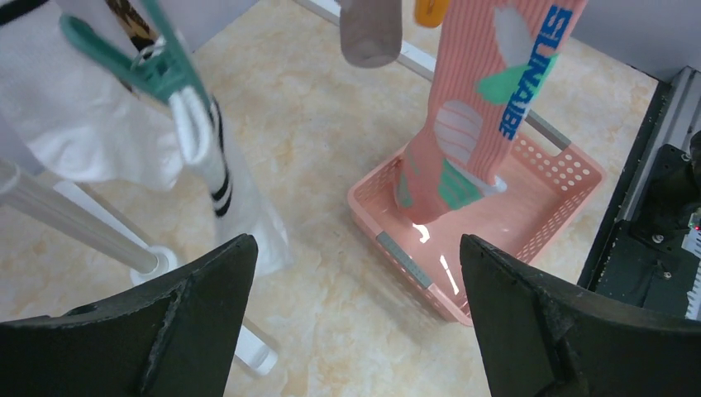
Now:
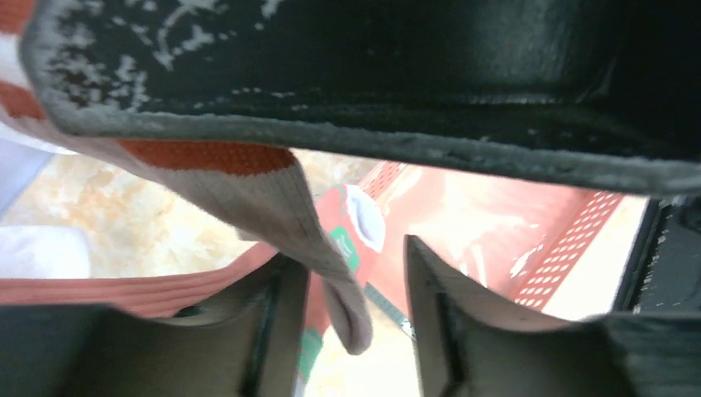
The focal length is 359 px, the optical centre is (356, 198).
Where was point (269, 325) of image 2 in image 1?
on the gripper
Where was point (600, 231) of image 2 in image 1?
[568, 219]
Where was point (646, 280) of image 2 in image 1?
[601, 274]
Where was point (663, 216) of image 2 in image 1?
[616, 228]
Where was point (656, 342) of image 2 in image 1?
on the gripper
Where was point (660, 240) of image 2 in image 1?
[612, 245]
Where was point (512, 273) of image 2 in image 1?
hidden
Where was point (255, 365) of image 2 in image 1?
on the gripper
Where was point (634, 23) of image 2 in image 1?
out of view
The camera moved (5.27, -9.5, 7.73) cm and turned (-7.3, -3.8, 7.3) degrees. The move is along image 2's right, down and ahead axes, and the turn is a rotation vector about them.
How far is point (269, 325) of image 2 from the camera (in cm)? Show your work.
In image 1: it moves with the camera, so can't triangulate
Depth ≈ 8.1 cm
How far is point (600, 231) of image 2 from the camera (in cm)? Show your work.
In image 1: (568, 219)
Lens distortion: small
Corrected for the turn = (568, 219) rotated by (7.3, 3.8, -7.3) degrees = (601, 143)
Shift in y = 143 - 231 = -88 px
Pixels from centre = 143 - 198 = -55 px
Depth = (focal length × move down - pixels from centre × move ahead) / shift = (359 × (-9.5) - (-55) × 7.73) / (-88) = (-3410.5 - (-425.15)) / (-88) = -2985.35 / (-88) = 33.9 cm
